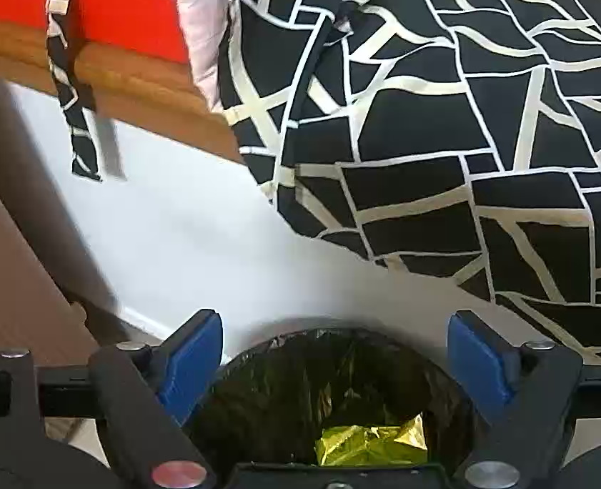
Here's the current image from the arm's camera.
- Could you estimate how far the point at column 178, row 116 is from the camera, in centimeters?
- 34.4 cm.
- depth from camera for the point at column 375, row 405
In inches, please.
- 21.8 in.
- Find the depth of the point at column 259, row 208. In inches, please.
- 17.2 in.
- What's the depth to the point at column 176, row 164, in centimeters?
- 43.8 cm.
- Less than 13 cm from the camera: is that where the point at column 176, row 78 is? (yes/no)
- No.
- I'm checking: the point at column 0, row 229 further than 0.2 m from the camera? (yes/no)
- Yes.
